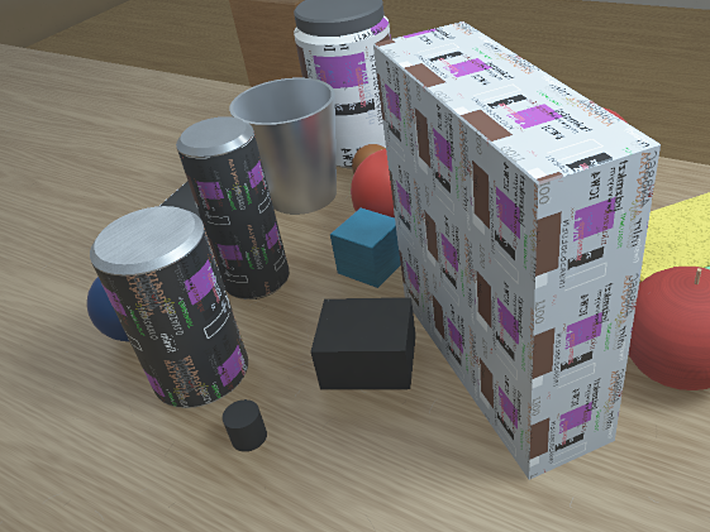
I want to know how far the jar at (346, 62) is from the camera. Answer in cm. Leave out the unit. 62.1
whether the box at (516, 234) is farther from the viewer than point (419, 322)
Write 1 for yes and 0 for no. 0
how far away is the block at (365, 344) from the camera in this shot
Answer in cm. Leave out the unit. 44.5
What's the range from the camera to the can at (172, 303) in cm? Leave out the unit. 41.6
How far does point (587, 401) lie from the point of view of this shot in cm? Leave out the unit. 36.7
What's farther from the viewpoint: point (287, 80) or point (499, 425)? point (287, 80)
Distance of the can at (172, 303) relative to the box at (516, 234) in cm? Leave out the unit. 21.3
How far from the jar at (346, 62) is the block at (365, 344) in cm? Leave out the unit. 28.9
